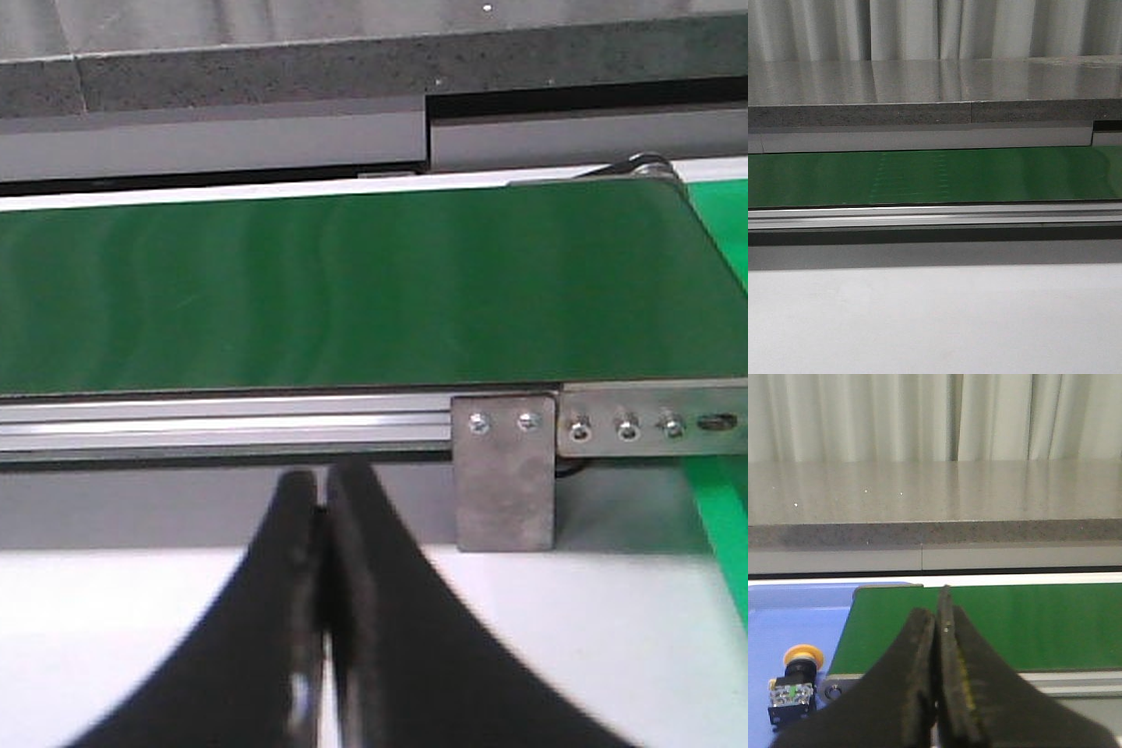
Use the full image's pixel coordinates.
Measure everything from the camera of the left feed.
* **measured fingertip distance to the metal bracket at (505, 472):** 19.1 centimeters.
